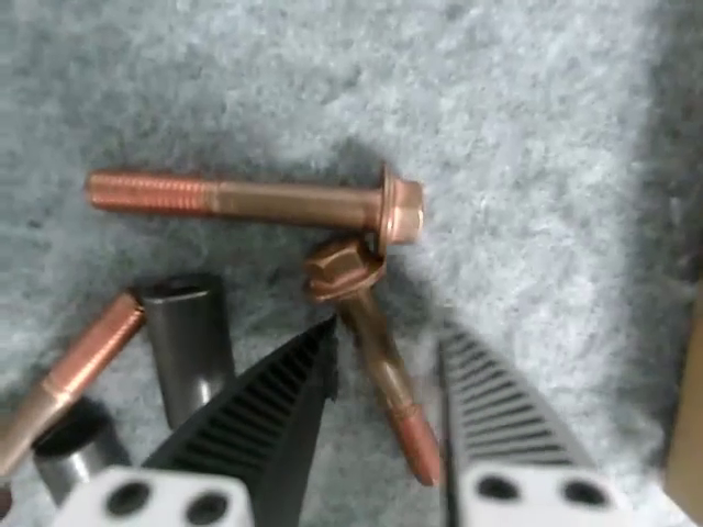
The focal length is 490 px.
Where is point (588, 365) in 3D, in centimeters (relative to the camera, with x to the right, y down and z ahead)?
(6.5, 2.7, 13.6)

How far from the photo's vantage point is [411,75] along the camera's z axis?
11.4 cm

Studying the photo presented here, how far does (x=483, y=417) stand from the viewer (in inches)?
3.76

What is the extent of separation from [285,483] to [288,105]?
3.13 inches

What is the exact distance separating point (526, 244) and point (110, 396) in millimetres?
112

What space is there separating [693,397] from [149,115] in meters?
0.15

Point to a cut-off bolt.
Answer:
(77,361)

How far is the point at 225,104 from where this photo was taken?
11.2cm

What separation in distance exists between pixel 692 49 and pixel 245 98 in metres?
0.11

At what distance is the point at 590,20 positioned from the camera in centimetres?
11.6

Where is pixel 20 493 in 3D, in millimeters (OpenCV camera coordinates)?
(-86, 59, 128)

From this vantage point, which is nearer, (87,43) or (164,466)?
(164,466)

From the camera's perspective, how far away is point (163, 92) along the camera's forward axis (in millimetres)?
110

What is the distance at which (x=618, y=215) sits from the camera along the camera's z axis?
0.13 metres

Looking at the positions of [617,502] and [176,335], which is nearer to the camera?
[617,502]

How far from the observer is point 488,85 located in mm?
117

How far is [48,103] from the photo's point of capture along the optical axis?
10.8cm

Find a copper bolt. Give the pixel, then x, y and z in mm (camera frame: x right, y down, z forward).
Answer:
(372, 335), at (6, 17, 121)

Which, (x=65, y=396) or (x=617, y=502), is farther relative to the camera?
(x=65, y=396)

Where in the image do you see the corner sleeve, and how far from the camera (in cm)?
[68,446], 11.5 cm
